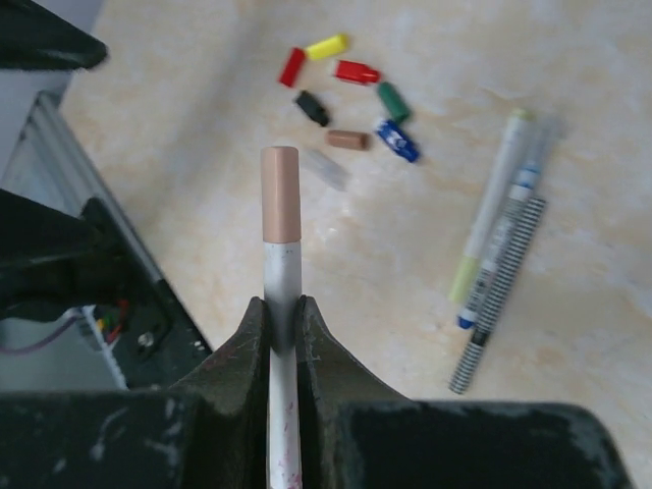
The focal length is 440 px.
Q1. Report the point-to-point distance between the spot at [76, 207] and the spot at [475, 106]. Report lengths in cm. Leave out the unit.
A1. 46.8

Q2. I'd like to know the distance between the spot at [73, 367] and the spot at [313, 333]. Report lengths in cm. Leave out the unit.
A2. 52.4

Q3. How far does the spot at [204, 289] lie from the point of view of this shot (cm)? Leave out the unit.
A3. 41.1

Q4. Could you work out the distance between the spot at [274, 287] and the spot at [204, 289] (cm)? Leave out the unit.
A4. 29.2

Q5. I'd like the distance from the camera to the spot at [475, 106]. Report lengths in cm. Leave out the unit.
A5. 28.7

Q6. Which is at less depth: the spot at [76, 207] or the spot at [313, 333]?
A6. spot at [313, 333]

